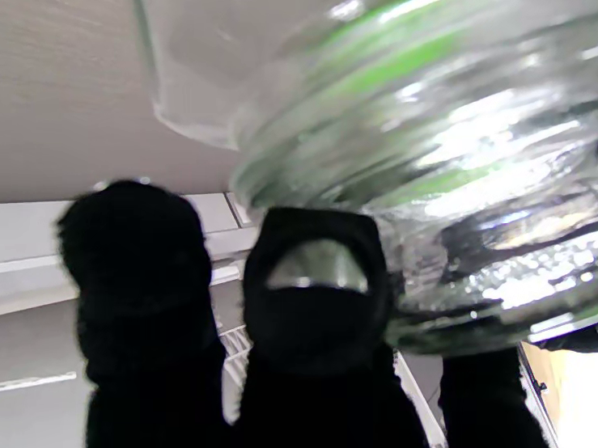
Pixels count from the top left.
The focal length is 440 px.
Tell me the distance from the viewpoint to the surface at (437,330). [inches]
3.5
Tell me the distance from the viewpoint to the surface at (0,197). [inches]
17.0
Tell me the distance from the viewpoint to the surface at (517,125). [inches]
2.7
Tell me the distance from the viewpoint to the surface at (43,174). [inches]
16.0
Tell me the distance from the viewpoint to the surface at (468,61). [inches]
2.6
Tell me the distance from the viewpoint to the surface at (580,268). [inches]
3.1
